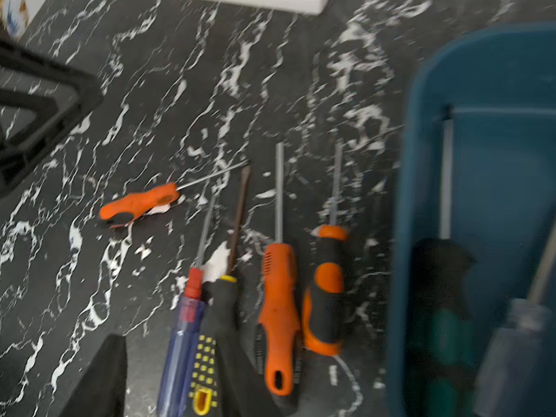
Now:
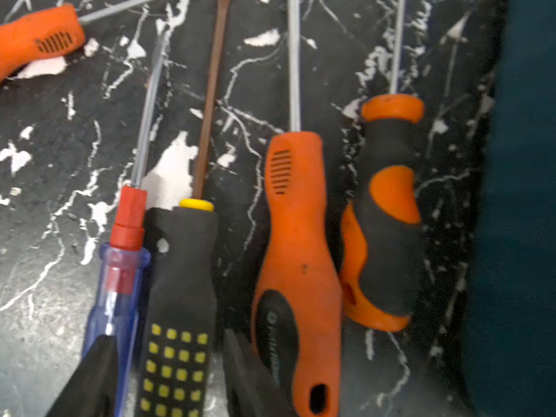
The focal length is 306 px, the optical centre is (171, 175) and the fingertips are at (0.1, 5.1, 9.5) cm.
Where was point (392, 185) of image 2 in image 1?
[325, 273]
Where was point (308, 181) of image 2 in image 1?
[279, 268]
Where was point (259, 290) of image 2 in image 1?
[256, 325]
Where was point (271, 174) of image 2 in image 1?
[264, 264]
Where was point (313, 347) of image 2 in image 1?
[275, 351]
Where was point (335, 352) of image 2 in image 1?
[287, 355]
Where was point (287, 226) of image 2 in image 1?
[269, 291]
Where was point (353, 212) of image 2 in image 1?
[309, 286]
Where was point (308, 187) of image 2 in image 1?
[279, 271]
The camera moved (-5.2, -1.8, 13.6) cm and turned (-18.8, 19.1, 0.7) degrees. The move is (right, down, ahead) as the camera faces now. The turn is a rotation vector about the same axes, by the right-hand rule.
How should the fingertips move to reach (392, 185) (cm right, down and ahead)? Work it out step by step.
In image 1: (325, 273)
Lens distortion: small
With the camera's turn undone = (325, 273) rotated by (18.8, -19.1, -0.7) degrees = (208, 163)
Parallax in x = 208 - 392 = -184 px
Pixels from centre = 208 - 171 = 37 px
Depth = (focal length · move right - pixels from centre · move ahead) / parallax = (306 · (-5.2) - 37 · 13.6) / (-184) = (-1591.2 - 503.2) / (-184) = -2094.4 / (-184) = 11.4 cm
Right of the camera = (x - centre x) · depth / focal length = (392 - 171) · 11.4 / 306 = 8.2 cm
Down from the camera = (y - centre y) · depth / focal length = (185 - 175) · 11.4 / 306 = 0.4 cm
Offset = (right, down, depth) - fingertips = (8.2, 0.4, 11.4) - (0.1, 5.1, 9.5) = (8.1, -4.7, 1.9) cm
Between the fingers? no
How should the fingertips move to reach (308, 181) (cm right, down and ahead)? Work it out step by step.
In image 1: (279, 268)
Lens distortion: small
With the camera's turn undone = (279, 268) rotated by (18.8, -19.1, -0.7) degrees = (170, 161)
Parallax in x = 170 - 308 = -138 px
Pixels from centre = 170 - 171 = -1 px
Depth = (focal length · move right - pixels from centre · move ahead) / parallax = (306 · (-5.2) - (-1) · 13.6) / (-138) = (-1591.2 - (-13.6)) / (-138) = -1577.6 / (-138) = 11.4 cm
Right of the camera = (x - centre x) · depth / focal length = (308 - 171) · 11.4 / 306 = 5.1 cm
Down from the camera = (y - centre y) · depth / focal length = (181 - 175) · 11.4 / 306 = 0.2 cm
Offset = (right, down, depth) - fingertips = (5.1, 0.2, 11.4) - (0.1, 5.1, 9.5) = (5.0, -4.9, 1.9) cm
Between the fingers? no
